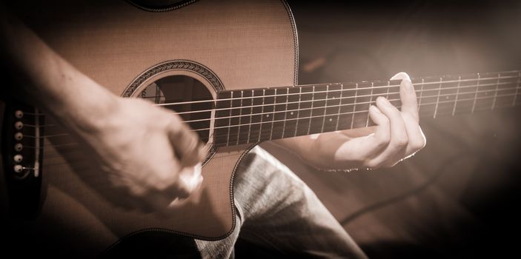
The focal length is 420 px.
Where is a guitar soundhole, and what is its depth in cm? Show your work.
Position in the image: (183, 101)
Edge pixels: (154, 81), (210, 119)
Size in pixels = √((210 − 154)² + (119 − 81)²) = 68 px
True size ≈ 7.8 cm
Depth = focal length × true size / size in pixels = 420 × 7.8 / 68 = 48.2 cm
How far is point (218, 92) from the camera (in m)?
0.491
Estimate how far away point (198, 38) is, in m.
0.486
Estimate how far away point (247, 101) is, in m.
0.500
